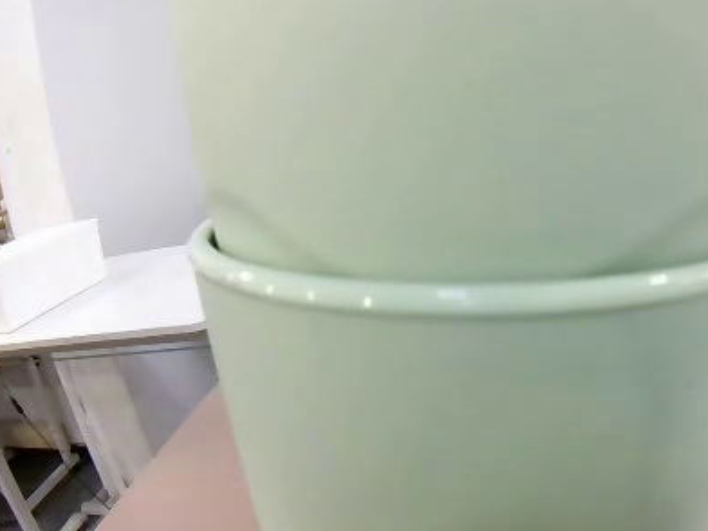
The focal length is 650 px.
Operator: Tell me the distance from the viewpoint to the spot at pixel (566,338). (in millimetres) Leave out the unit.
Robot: 58
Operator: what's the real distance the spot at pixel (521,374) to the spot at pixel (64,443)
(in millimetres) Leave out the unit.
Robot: 2782
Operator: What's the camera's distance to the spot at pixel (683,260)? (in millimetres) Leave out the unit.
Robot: 59
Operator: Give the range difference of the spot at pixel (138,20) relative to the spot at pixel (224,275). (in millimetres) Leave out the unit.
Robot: 2190
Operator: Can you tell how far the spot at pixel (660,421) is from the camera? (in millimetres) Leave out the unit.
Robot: 62
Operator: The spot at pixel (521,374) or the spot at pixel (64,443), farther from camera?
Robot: spot at pixel (64,443)
